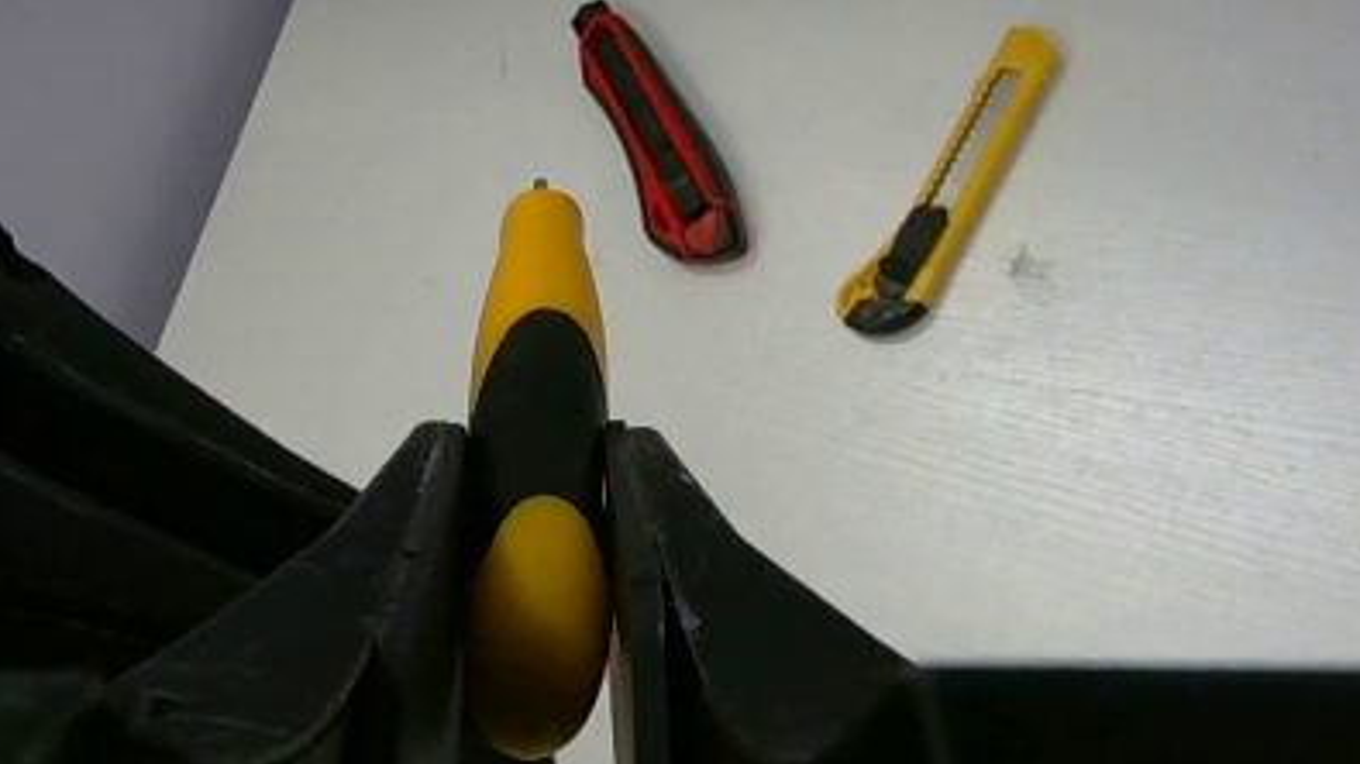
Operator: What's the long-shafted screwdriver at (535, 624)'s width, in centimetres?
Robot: About 1.3 cm.
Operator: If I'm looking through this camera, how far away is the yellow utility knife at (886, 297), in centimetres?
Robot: 49.1 cm.
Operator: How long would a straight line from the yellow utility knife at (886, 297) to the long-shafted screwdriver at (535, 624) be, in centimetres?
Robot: Estimated: 39.7 cm.
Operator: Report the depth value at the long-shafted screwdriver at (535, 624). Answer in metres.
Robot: The camera is 0.115 m from the long-shafted screwdriver at (535, 624).
